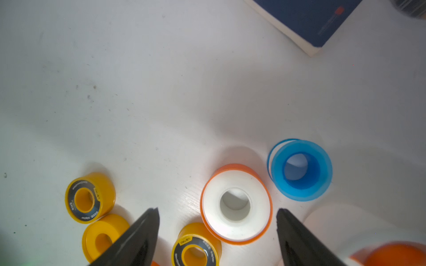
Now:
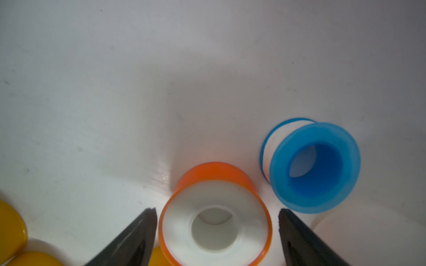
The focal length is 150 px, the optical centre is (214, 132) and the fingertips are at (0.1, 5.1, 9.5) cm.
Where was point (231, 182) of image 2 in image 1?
[246, 173]
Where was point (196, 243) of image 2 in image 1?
[222, 214]
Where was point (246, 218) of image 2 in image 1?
[255, 199]
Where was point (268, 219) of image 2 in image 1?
[270, 202]
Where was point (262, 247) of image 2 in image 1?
[266, 222]
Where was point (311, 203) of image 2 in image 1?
[299, 194]
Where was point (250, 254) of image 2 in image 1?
[257, 226]
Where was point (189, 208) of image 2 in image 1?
[219, 187]
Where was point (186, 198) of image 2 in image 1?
[217, 181]
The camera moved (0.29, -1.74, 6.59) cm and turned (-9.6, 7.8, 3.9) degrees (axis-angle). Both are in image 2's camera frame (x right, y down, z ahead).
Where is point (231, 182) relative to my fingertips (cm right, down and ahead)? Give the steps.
In image 1: (246, 173)
Lens distortion: small
With the camera's turn undone = (246, 173) rotated by (9.6, -7.8, -3.9) degrees = (226, 145)
Shift in y = 145 - 182 = -37 px
Pixels from centre = 145 - 132 = 13 px
Depth = (focal length * move down - pixels from centre * move ahead) / shift = (150 * (-1.74) - 13 * 6.59) / (-37) = (-261 - 85.67) / (-37) = -346.67 / (-37) = 9.4 cm
Right of the camera = (x - centre x) * depth / focal length = (231 - 214) * 9.4 / 150 = 1.1 cm
Down from the camera = (y - centre y) * depth / focal length = (182 - 132) * 9.4 / 150 = 3.1 cm
From the fingertips = (right, down, depth) - fingertips = (1.1, 3.1, 9.4) - (0.1, 5.1, 9.5) = (1.0, -2.0, -0.1) cm
Between the fingers? no
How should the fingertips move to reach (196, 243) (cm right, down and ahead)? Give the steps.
In image 1: (222, 214)
Lens distortion: small
With the camera's turn undone = (222, 214) rotated by (9.6, -7.8, -3.9) degrees = (206, 184)
Shift in y = 184 - 243 = -59 px
Pixels from centre = 184 - 132 = 52 px
Depth = (focal length * move down - pixels from centre * move ahead) / shift = (150 * (-1.74) - 52 * 6.59) / (-59) = (-261 - 342.68) / (-59) = -603.68 / (-59) = 10.2 cm
Right of the camera: about -1.3 cm
Down from the camera: about 7.1 cm
From the fingertips = (right, down, depth) - fingertips = (-1.3, 7.1, 10.2) - (0.1, 5.1, 9.5) = (-1.4, 2.0, 0.7) cm
Between the fingers? no
